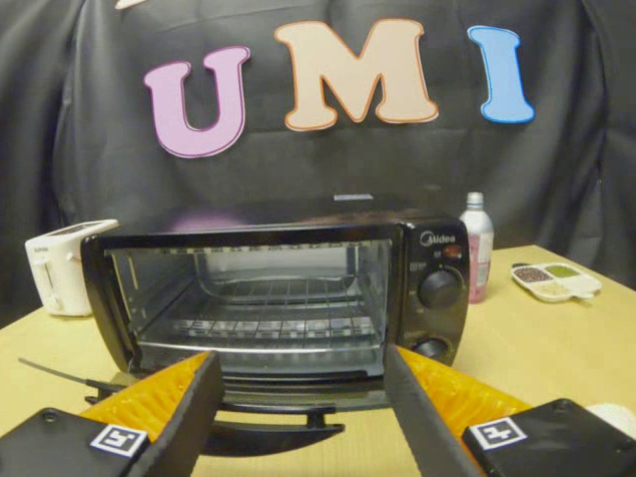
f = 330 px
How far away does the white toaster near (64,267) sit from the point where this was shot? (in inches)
about 16.3 in

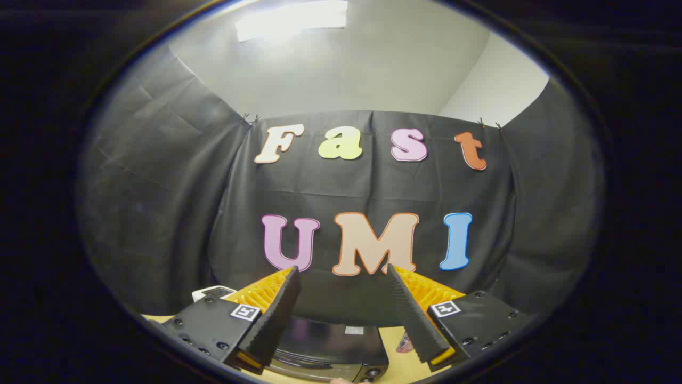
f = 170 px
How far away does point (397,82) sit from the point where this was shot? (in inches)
about 64.5 in

